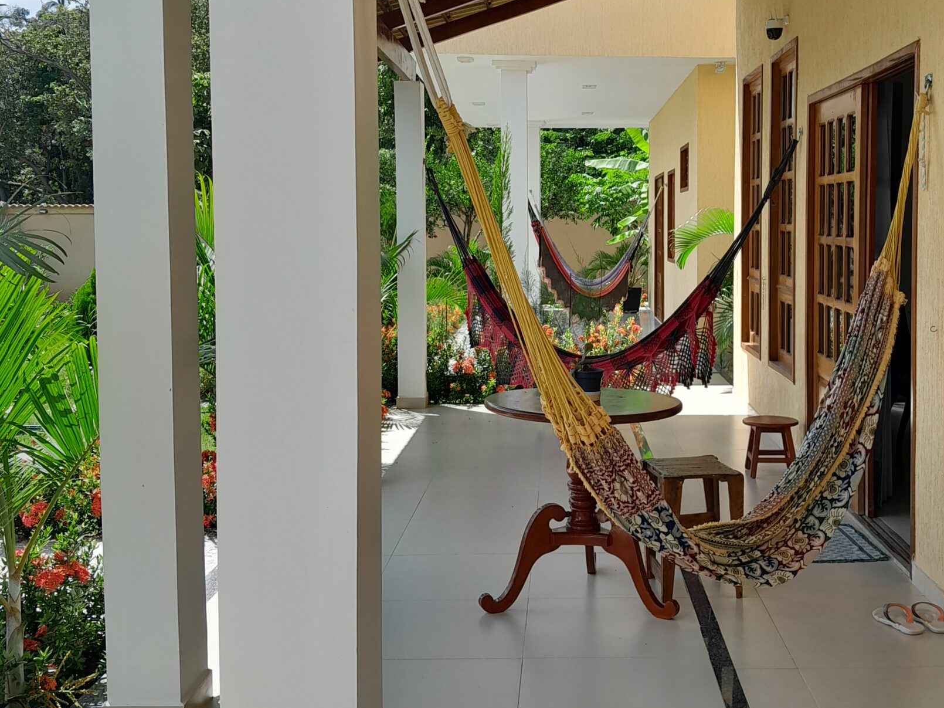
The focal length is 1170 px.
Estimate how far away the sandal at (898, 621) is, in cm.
422.5
